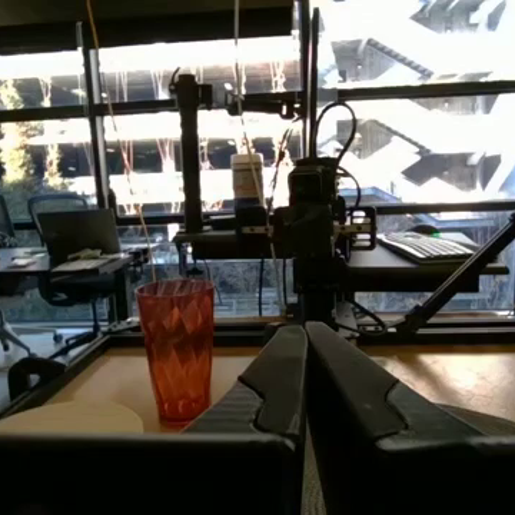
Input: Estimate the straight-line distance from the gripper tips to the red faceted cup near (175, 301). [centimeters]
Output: I estimate 40.7 cm.
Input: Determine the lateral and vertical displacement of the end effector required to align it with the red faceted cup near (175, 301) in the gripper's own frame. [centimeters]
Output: Move the gripper 10.7 cm to the left and 15.6 cm down.
